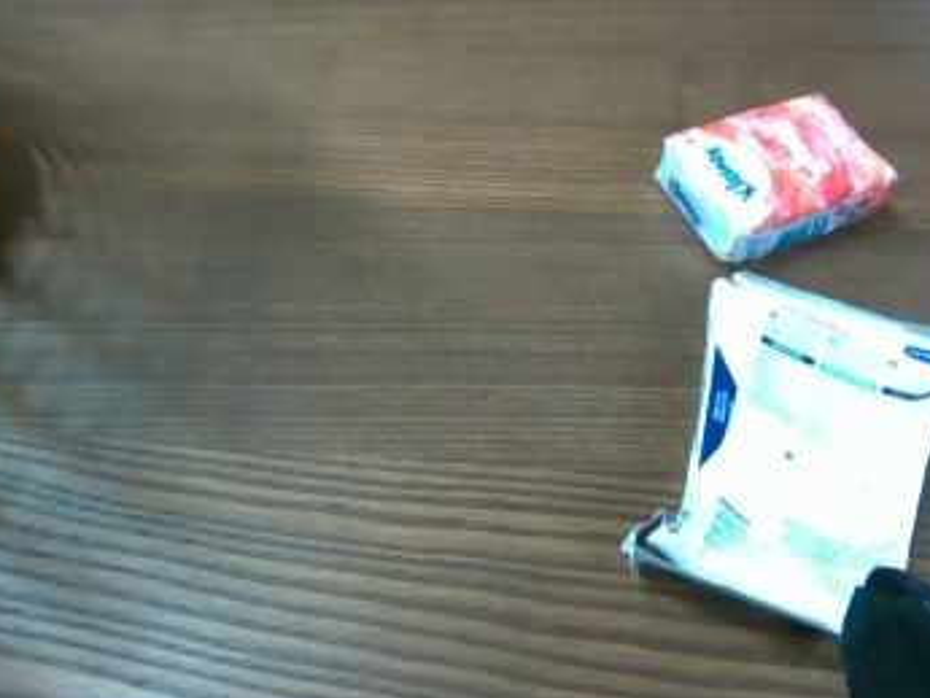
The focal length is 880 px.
The estimated depth of the red packet at (x=777, y=176) from the camera is 326 mm.
Width-wise, the red packet at (x=777, y=176) comes in at 73 mm.
As the crow flies, the red packet at (x=777, y=176) to the white packet at (x=801, y=451) is 110 mm.
The estimated depth of the white packet at (x=801, y=451) from the camera is 271 mm.
